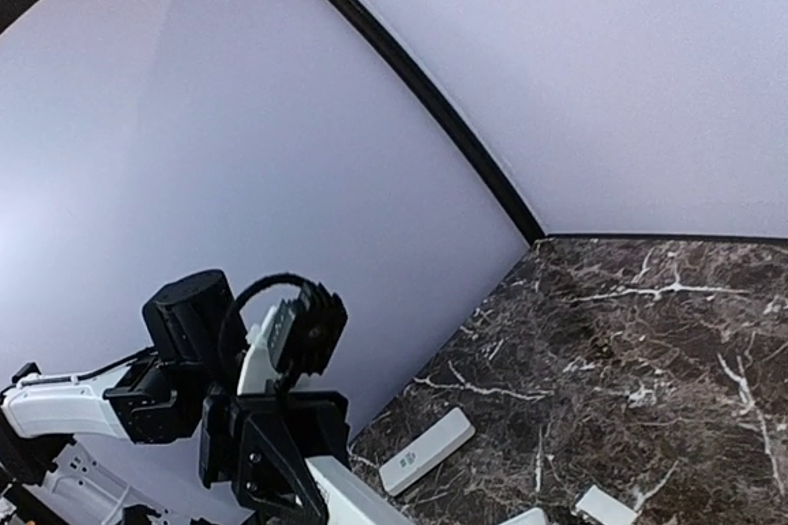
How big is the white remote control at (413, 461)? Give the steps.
Actual size ~ 13.8 cm
Endpoints: (383, 486), (467, 419)
Size in pixels = sqrt((467 - 383)**2 + (486 - 419)**2) = 107 px
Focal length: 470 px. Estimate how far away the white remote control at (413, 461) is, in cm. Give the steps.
Depth = focal length * actual size / size in pixels = 470 * 13.8 / 107 = 60.6 cm
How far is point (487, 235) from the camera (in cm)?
83.3
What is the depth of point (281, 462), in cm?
25.0
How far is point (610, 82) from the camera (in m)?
0.457
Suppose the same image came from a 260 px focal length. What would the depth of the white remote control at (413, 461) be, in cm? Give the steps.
Depth = focal length * actual size / size in pixels = 260 * 13.8 / 107 = 33.5 cm
